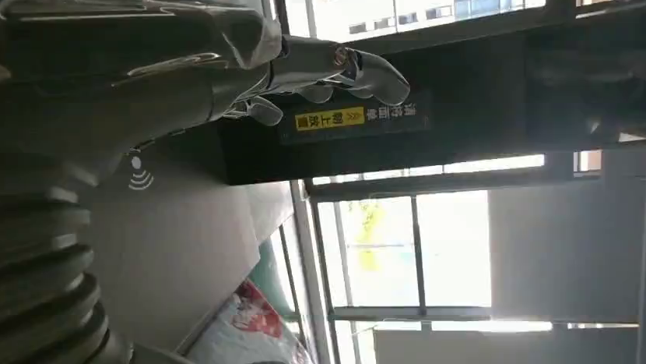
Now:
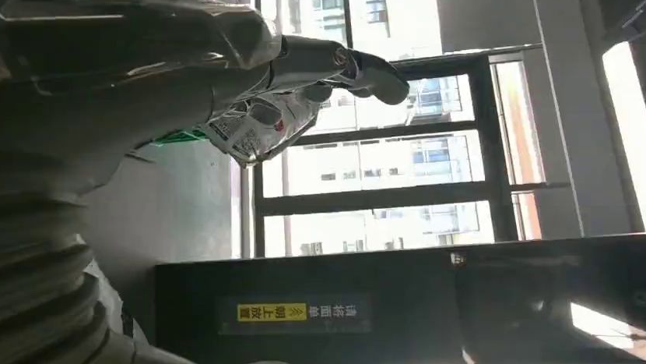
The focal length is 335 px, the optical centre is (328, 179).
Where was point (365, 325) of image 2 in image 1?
[425, 123]
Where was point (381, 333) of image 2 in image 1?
[441, 129]
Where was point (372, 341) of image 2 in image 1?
[431, 137]
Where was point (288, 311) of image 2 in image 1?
[345, 116]
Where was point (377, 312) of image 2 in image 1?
[438, 109]
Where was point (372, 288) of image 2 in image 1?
[432, 84]
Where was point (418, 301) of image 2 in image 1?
[482, 93]
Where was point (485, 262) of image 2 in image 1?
[564, 43]
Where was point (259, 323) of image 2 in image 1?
[318, 131]
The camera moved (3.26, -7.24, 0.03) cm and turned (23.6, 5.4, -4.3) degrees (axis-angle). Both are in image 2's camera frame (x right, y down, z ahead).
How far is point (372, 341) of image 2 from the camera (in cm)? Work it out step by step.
In image 1: (431, 137)
Lens distortion: small
Corrected for the turn = (431, 137) rotated by (-23.6, -5.4, 4.3) degrees = (398, 284)
Parallax in y = 284 - 341 = -57 px
Pixels from centre = 284 - 179 = 105 px
Depth = (focal length × move down - pixels from centre × move ahead) / parallax = (335 × (-7.24) - 105 × 0.03) / (-57) = (-2425.4 - 3.15) / (-57) = -2428.55 / (-57) = 42.6 cm
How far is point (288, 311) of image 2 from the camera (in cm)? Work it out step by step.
In image 1: (345, 116)
Lens distortion: small
Corrected for the turn = (345, 116) rotated by (-23.6, -5.4, 4.3) degrees = (312, 256)
Parallax in y = 256 - 311 = -55 px
Pixels from centre = 256 - 179 = 77 px
Depth = (focal length × move down - pixels from centre × move ahead) / parallax = (335 × (-7.24) - 77 × 0.03) / (-55) = (-2425.4 - 2.31) / (-55) = -2427.71 / (-55) = 44.1 cm
